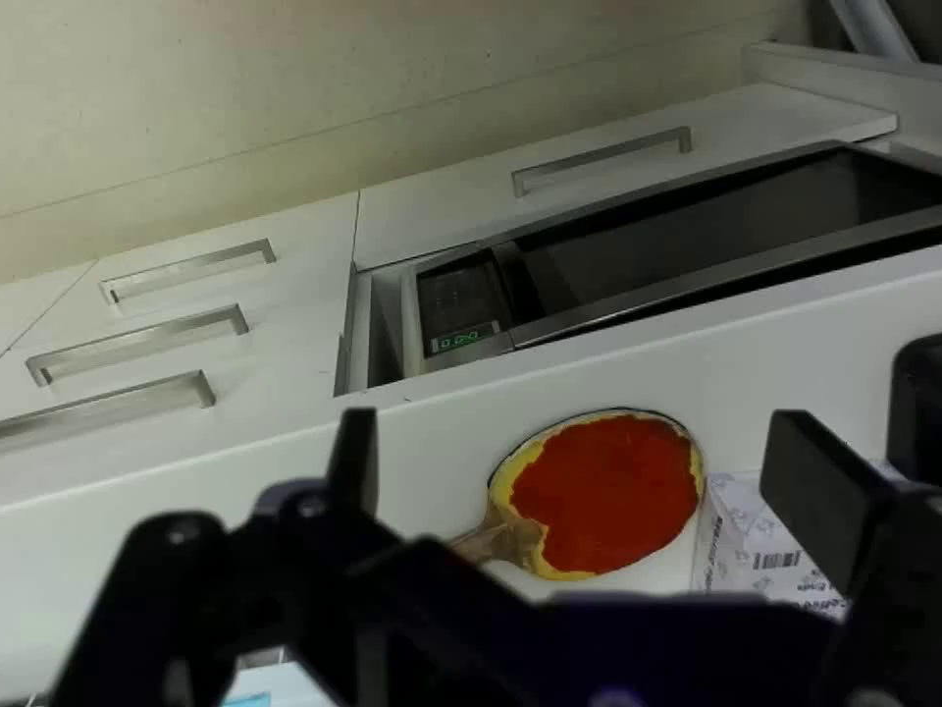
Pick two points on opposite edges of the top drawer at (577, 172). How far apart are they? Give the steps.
True span ≈ 68.6 cm
Opposite edges: (356, 230), (844, 102)
Apparent span = √((844 − 356)² + (230 − 102)²) = 505 px
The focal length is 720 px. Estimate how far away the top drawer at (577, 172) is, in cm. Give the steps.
Distance from the camera = focal length × true span / apparent span = 720 × 68.6 / 505 = 97.8 cm
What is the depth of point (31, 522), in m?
0.529
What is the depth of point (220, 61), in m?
1.192
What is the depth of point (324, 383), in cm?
60.8
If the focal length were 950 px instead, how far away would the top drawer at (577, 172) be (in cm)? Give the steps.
Distance from the camera = focal length × true span / apparent span = 950 × 68.6 / 505 = 129.0 cm
